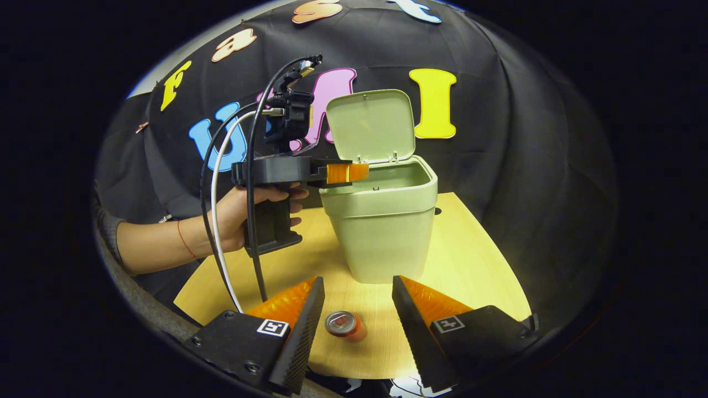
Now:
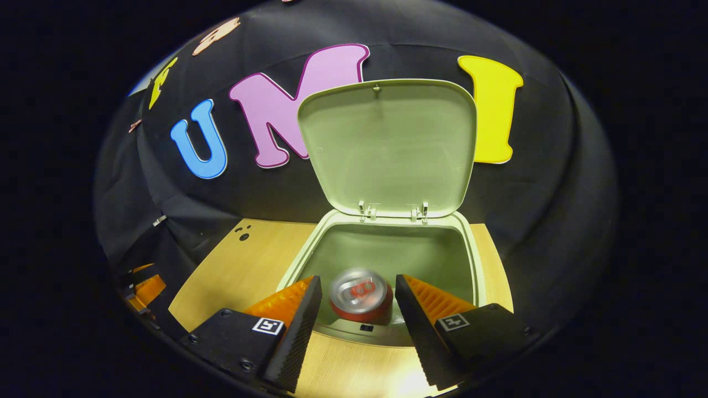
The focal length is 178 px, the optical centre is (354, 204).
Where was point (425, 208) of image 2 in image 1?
[395, 154]
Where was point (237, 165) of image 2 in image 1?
[253, 159]
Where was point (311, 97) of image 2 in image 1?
[334, 100]
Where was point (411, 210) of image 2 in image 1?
[387, 157]
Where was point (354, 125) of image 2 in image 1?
[355, 113]
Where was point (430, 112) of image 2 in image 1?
[388, 105]
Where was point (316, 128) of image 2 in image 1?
[336, 116]
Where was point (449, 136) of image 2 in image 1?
[399, 115]
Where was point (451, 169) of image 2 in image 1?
[404, 131]
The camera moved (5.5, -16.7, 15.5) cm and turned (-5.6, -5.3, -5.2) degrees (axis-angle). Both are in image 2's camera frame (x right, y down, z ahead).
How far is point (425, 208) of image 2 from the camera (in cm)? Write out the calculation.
Same point in image 1: (395, 154)
Lens distortion: too large to triangulate
Estimated depth ≈ 22.1 cm
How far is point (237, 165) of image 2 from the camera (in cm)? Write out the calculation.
Same point in image 1: (253, 159)
Lens distortion: too large to triangulate
Estimated depth ≈ 45.8 cm
